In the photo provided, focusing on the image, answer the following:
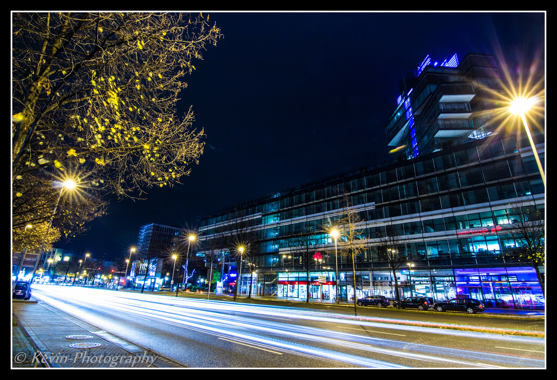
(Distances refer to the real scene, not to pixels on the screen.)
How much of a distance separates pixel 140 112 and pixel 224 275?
191ft

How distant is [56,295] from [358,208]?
48.7 meters

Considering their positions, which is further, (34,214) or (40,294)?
(40,294)

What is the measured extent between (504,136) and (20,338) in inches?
1932

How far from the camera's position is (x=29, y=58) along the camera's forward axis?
5629mm

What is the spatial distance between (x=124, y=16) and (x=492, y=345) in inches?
660

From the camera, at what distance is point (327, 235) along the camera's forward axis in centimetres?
4525

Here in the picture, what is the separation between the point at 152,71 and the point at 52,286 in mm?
98050

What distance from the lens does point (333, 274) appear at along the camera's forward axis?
42.6m

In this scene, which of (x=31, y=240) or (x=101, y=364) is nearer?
(x=101, y=364)

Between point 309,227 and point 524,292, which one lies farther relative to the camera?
point 309,227

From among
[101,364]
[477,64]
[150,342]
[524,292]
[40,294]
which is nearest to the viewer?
[101,364]

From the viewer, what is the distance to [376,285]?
3806 cm

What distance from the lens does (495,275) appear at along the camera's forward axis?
30828mm

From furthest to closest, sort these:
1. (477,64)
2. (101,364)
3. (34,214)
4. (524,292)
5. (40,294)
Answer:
(477,64) > (40,294) > (524,292) > (34,214) > (101,364)

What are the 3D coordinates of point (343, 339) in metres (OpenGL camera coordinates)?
(2.74, -6.28, -10.08)

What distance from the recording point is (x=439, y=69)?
56.8 metres

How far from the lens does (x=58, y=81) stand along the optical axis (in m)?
6.12

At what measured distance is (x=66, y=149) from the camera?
6.41m

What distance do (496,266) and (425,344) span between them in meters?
30.8

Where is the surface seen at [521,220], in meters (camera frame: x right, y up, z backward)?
(23.45, -2.97, -23.12)

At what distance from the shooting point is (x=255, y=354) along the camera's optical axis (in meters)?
7.39

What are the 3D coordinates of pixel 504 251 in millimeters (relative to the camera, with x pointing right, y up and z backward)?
(28831, -7812, -30500)
